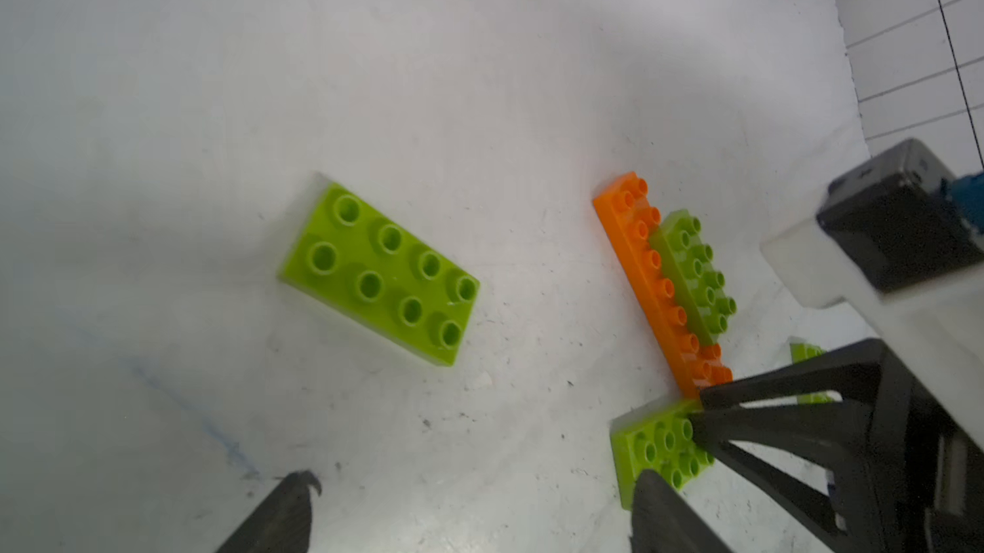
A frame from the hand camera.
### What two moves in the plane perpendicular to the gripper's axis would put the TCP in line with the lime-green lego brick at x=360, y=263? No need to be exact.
left 3 centimeters, then up 2 centimeters

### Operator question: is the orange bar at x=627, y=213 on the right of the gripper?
yes

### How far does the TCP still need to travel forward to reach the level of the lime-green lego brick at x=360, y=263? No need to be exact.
6 centimeters

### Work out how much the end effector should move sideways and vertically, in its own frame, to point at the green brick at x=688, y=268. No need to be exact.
right 12 centimeters, then down 3 centimeters

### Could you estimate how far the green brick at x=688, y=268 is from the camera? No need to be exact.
23 centimeters

